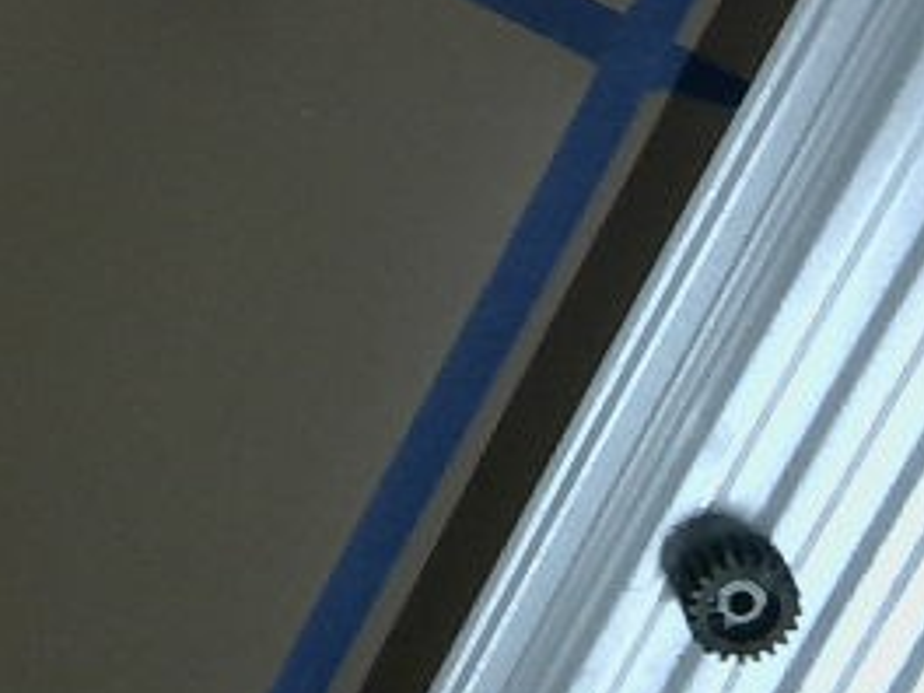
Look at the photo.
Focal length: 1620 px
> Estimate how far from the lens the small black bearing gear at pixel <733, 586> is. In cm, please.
Approximately 29.5 cm
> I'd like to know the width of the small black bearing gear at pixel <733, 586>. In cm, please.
Approximately 2.0 cm
